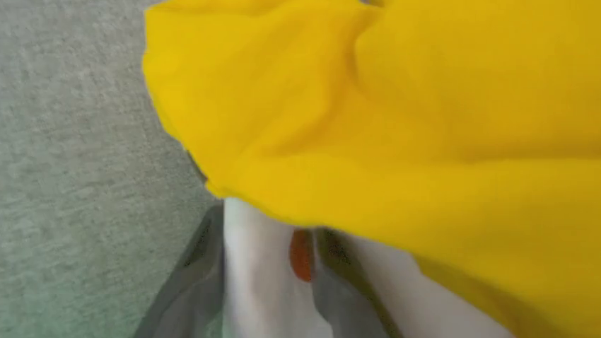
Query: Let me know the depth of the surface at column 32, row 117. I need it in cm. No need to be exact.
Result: 9
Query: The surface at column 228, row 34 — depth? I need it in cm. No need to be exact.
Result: 9
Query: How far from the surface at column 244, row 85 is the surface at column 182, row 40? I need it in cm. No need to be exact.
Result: 2
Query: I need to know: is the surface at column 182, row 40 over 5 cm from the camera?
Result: Yep.
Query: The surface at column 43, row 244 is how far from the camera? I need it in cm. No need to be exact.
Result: 8
